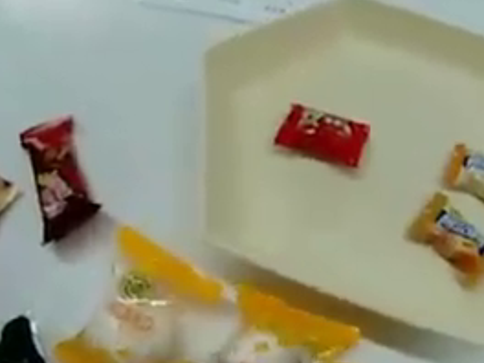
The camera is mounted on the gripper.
[request] If the photo were rotated 180 degrees, which side of the red wrapped candy at (321, 132) would the dark red packet at (55, 175) be on, left or right? Answer in JSON.
[reply] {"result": "right"}
[request] If I'm looking into the lens and want the dark red packet at (55, 175) moved next to the red wrapped candy at (321, 132), do I move it to my right or left? Answer in JSON.
[reply] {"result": "left"}
